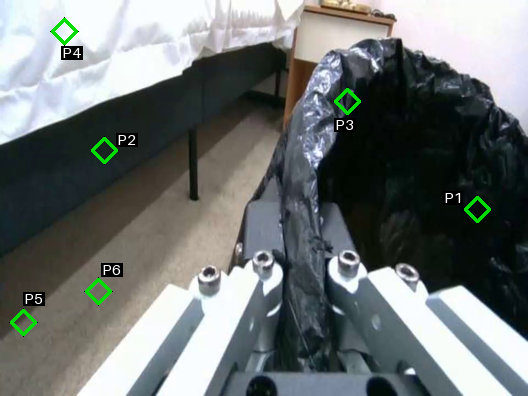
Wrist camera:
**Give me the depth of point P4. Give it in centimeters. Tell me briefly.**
Somewhere near 28.9 cm.

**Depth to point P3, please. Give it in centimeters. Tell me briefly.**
15.0 cm, roughly.

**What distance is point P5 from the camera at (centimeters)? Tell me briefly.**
47.3 cm from the camera.

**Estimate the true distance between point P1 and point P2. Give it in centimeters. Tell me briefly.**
Approximately 47.8 cm.

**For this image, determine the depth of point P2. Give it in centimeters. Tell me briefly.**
Approximately 42.9 cm.

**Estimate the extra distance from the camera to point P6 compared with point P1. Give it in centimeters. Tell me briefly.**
Just about 35.6 cm.

